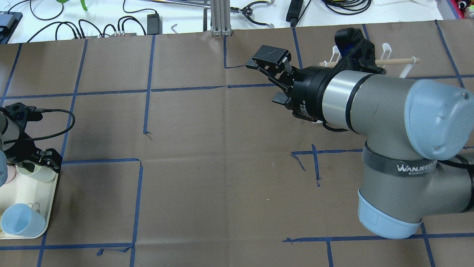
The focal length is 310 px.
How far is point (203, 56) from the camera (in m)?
1.041
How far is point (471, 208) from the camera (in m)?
0.375
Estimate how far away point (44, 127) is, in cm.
95.9
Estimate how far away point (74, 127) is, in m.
0.950
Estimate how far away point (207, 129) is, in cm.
92.7
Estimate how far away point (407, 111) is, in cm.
31.9
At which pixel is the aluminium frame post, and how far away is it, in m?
(221, 26), 1.029 m
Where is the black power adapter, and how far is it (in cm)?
(154, 21), 121.6 cm
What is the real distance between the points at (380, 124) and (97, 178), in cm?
75.1
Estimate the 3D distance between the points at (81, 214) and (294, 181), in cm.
58.1
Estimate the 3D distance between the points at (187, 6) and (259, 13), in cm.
28.2
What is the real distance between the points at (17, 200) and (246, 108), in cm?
69.9
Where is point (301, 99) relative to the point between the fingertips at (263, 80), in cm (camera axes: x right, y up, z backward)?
3.6, -5.8, 12.6
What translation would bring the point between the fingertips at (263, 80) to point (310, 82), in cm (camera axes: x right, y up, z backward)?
4.5, -3.8, 13.8
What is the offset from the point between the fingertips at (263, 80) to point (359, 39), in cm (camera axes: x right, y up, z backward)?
11.2, 2.1, 14.1
